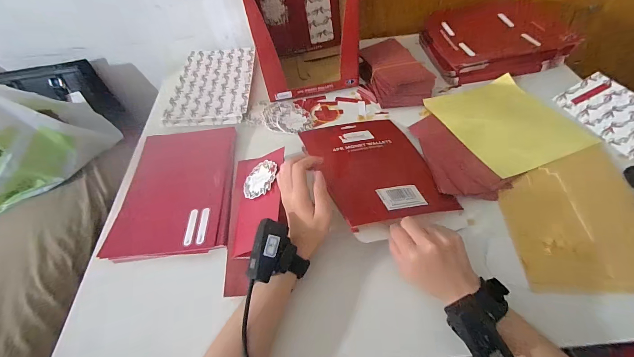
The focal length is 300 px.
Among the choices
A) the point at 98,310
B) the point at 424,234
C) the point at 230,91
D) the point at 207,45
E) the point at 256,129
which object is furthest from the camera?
the point at 207,45

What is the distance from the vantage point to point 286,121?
0.605 metres

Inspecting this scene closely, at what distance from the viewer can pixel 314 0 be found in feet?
2.233

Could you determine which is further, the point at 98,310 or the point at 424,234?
the point at 98,310

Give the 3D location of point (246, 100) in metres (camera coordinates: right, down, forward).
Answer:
(-0.151, -0.169, 0.641)

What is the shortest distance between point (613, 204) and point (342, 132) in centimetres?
41.9

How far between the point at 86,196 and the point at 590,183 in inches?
39.19

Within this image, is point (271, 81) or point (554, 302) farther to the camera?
point (271, 81)

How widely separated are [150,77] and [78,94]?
0.181 metres

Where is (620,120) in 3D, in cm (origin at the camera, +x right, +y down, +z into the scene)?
(53.1, -10.1, 51.8)

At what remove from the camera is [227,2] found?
0.748 meters

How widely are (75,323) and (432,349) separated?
46.8 centimetres

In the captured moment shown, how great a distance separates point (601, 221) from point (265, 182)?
19.19 inches

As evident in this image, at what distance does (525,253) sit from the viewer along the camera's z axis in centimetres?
40.8

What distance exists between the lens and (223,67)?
0.730 metres

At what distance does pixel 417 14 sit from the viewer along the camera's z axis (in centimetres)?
75.9

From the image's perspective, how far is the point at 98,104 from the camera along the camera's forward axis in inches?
31.80

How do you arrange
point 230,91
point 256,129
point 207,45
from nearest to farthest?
point 256,129
point 230,91
point 207,45

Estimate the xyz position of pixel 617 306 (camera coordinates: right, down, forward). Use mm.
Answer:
(365, 155, 360)

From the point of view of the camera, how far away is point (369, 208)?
41.0 cm

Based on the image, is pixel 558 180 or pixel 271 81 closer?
pixel 558 180

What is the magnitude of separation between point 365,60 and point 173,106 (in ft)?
1.441

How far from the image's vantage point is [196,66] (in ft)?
2.428
